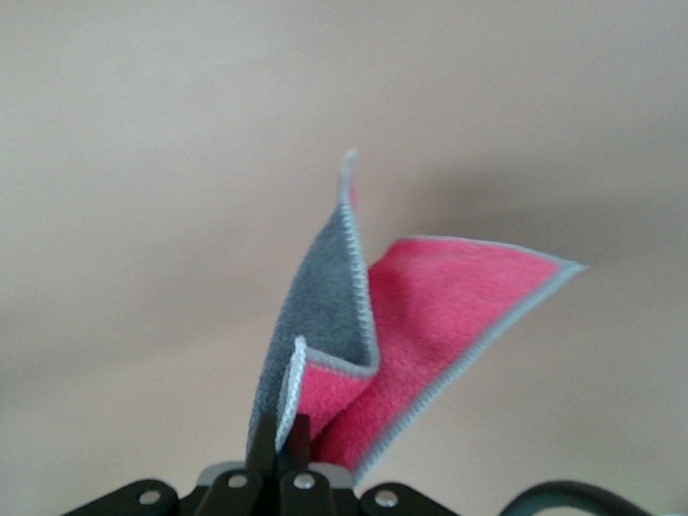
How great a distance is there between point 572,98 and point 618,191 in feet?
0.347

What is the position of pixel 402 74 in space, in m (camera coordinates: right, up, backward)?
(0.056, 0.179, -0.488)

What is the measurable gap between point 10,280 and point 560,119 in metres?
0.638

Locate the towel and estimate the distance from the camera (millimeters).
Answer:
(349, 337), 181 millimeters

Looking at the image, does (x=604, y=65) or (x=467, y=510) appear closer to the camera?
(x=604, y=65)

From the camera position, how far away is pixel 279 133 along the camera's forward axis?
1.679 ft

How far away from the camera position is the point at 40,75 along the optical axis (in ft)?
1.656

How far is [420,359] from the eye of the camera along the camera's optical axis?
185mm

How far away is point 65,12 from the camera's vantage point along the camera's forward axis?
0.485 m

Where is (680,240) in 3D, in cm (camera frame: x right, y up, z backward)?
(34.2, 1.8, -52.2)

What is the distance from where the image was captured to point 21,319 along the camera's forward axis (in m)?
0.593

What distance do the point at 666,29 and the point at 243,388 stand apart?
57.2 cm

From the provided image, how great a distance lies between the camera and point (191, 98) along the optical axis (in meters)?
0.505

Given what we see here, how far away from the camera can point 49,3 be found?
0.483m

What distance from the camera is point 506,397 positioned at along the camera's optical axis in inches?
23.19

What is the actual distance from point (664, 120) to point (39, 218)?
26.08 inches

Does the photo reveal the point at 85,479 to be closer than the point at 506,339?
No

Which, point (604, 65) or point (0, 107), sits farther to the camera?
point (0, 107)
